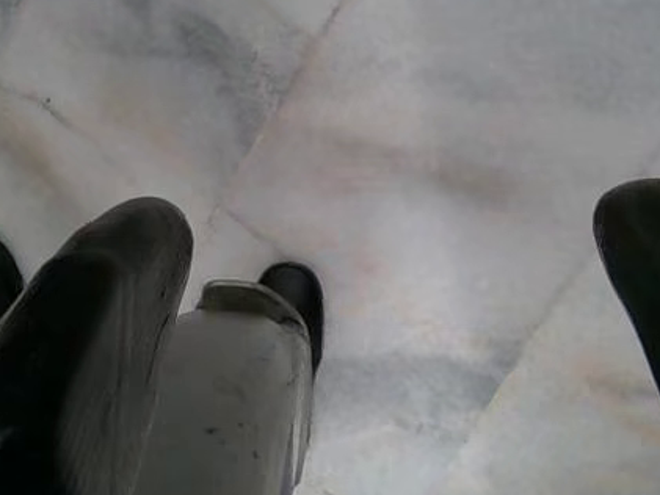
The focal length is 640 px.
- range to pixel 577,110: 23.5 inches.
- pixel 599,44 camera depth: 23.2 inches.
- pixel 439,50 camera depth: 23.2 inches.
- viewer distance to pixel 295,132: 23.7 inches.
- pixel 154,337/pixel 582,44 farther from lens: Pixel 582,44.
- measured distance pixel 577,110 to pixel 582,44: 2.4 inches.
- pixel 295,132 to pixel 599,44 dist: 11.7 inches.
